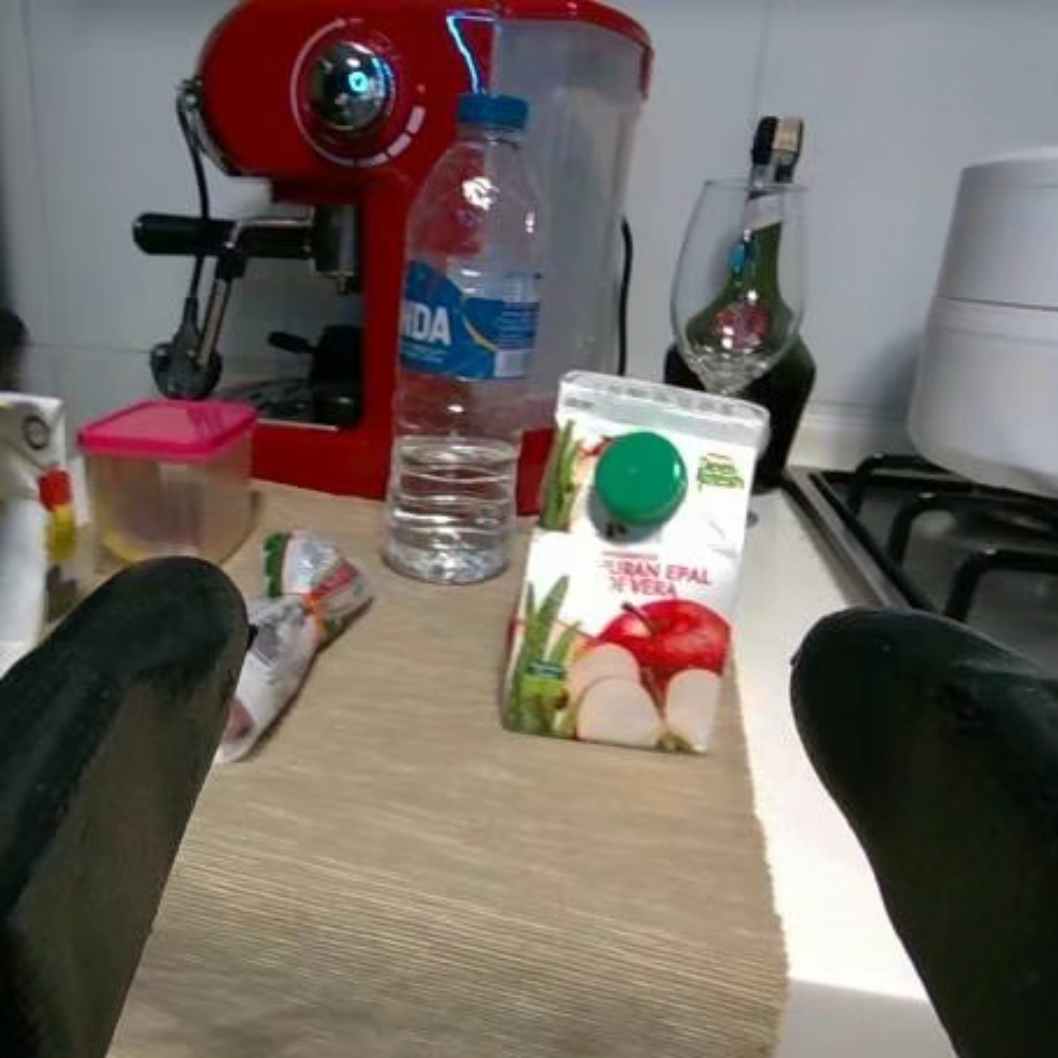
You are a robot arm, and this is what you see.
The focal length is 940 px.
Quick check: the juice carton wider than 90 millimetres? Yes or no?
Answer: No
What's the distance to the juice carton from the camera position? Roughly is fine. Answer in a sentence.
Answer: The distance between the lens and the juice carton is 295 millimetres.
how long is the thing, the juice carton
Roughly is fine. Answer in a sentence.
Answer: At full length, the juice carton measures close to 117 millimetres.
